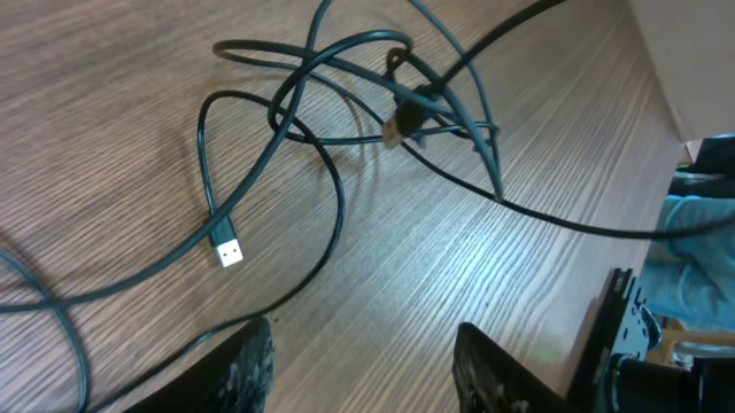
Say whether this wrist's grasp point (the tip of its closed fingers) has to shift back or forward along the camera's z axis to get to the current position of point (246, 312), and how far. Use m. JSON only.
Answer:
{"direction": "forward", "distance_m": 0.120}

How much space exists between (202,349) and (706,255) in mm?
1345

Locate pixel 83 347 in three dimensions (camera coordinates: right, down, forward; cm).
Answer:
(-13.3, 6.5, 17.2)

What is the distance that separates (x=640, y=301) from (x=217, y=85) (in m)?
0.537

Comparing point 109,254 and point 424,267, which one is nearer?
point 109,254

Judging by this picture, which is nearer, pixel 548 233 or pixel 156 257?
pixel 156 257

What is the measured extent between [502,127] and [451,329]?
20.4 centimetres

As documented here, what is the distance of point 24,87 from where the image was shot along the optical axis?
170mm

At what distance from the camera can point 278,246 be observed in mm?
230

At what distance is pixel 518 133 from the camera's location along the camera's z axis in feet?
1.272

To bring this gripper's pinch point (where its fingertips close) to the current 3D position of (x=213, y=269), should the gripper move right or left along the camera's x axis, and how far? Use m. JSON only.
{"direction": "left", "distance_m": 0.086}

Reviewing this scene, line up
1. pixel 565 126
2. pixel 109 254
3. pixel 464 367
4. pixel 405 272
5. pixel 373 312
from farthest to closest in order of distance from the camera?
pixel 565 126 > pixel 405 272 > pixel 373 312 > pixel 109 254 > pixel 464 367

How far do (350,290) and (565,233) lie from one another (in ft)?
0.945

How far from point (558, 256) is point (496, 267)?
0.361 ft

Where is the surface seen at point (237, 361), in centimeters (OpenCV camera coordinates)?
(-2.5, 2.9, 7.0)

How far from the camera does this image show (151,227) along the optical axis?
193 millimetres

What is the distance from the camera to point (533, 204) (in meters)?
0.389

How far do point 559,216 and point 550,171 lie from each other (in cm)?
5.1

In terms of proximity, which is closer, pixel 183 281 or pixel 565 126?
pixel 183 281

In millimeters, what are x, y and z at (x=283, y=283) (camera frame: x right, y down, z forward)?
(-52, 47, 229)

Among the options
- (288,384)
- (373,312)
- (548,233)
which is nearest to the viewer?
(288,384)

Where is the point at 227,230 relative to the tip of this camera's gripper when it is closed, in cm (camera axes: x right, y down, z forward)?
(-7.8, -2.1, 11.4)

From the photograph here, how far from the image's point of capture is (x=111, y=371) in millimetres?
177

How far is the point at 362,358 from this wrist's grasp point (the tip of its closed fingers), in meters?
0.174

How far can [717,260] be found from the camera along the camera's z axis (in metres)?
1.020

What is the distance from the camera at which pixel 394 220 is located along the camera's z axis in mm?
283

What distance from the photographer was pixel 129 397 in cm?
18.0
